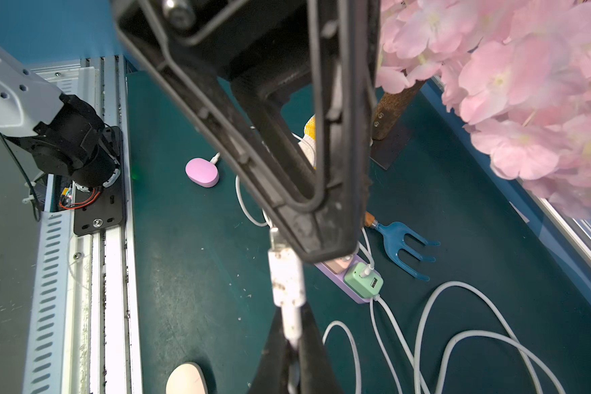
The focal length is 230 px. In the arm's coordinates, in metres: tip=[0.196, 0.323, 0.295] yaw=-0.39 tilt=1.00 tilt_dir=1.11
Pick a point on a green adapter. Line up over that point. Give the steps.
Green adapter: at (367, 285)
Spot straight below the gripper: (290, 318)
Gap right in the image ≈ 0.133 m
Gap up in the image ≈ 0.048 m
Image right, in the arm's axes = (cos(yaw), sin(yaw)) = (cos(-0.39), sin(-0.39)) = (0.925, -0.380)
Image up, in the arm's axes = (-sin(yaw), cos(yaw)) = (0.380, 0.925)
Move = gap right * image right + gap up * image up = 0.133 * (0.925, -0.380) + 0.048 * (0.380, 0.925) = (0.141, -0.006) m
Goal = tip + move = (0.196, 0.323) + (0.141, -0.006) = (0.337, 0.317) m
Length of the move = sqrt(0.141^2 + (-0.006)^2) = 0.141 m
Lined up to begin with (within 0.02 m)? 0.141 >= 0.02, so no
